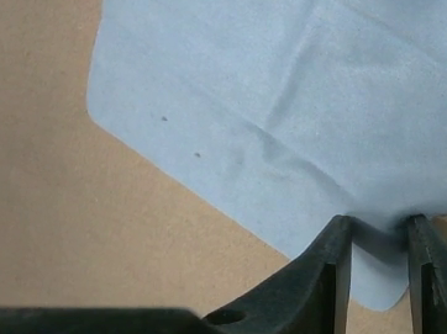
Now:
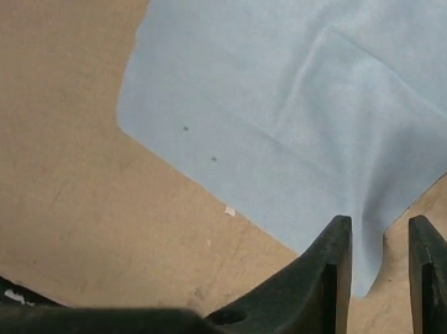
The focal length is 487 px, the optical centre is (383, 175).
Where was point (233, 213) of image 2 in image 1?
out of view
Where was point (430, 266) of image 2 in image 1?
on the gripper
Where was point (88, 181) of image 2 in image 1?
hidden
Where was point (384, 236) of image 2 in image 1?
out of view
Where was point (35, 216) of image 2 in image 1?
out of view
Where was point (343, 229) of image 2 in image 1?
on the gripper
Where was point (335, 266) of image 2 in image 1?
on the gripper
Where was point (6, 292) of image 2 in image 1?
out of view
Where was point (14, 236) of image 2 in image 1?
out of view
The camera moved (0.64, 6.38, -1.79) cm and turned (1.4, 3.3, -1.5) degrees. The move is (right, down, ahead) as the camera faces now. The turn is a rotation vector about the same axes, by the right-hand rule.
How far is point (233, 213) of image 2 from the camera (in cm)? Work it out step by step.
In image 1: out of view, so can't triangulate
Depth by eye ≈ 20.9 cm
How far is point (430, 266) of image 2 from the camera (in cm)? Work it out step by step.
In image 1: it moves with the camera, so can't triangulate
Depth by eye ≈ 10.2 cm
